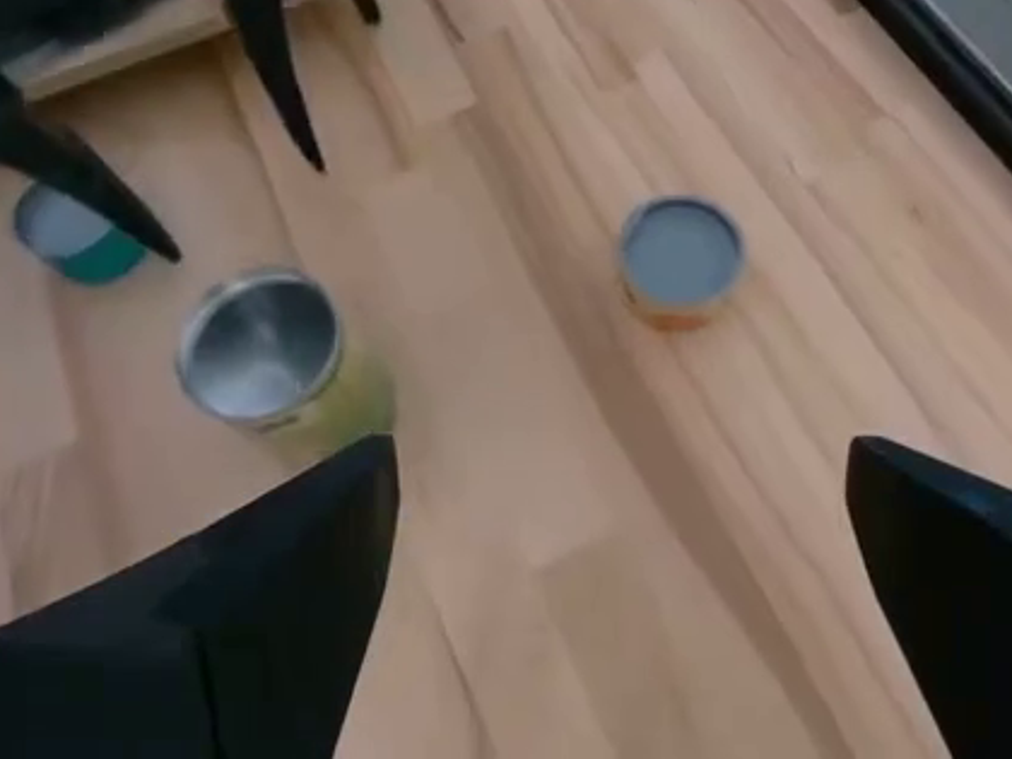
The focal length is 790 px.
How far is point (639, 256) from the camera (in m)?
0.406
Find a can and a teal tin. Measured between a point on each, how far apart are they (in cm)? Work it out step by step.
Can: pixel (280, 372), depth: about 31.9 cm
Teal tin: pixel (66, 232), depth: about 42.8 cm
Offset across the image: about 17.3 cm
Depth offset = 42.8 - 31.9 = 10.9 cm
Distance = sqrt(offset across the image^2 + depth offset^2) = sqrt(17.3^2 + 10.9^2) = 20.4 cm
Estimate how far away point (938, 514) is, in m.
0.085
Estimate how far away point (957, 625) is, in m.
0.083
